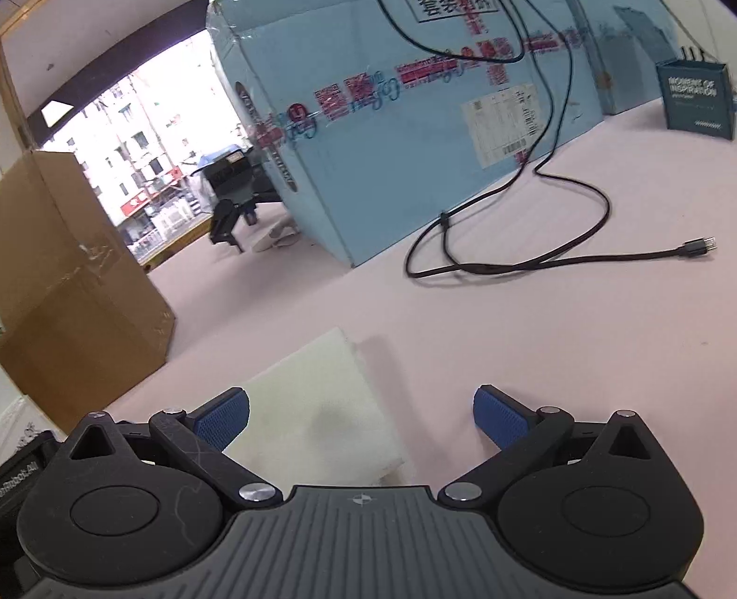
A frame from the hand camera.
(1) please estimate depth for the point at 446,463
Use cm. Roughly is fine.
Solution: approximately 13 cm
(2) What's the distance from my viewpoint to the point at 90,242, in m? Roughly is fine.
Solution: approximately 0.27 m
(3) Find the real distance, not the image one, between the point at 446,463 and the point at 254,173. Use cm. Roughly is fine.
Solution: approximately 61 cm
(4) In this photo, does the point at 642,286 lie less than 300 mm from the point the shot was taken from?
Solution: yes
